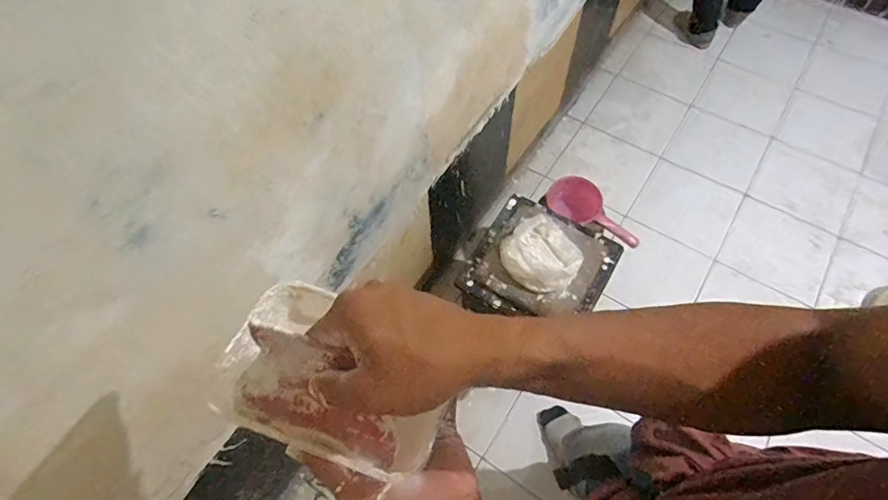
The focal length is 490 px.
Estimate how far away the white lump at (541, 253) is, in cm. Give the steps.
Edges: (513, 229), (566, 289)
Real size ≈ 17.2 cm
Size in the image = sqrt((566 - 513)^2 + (289 - 229)^2) = 80 px
Distance = focal length * real size / size in the image = 490 * 17.2 / 80 = 105.3 cm
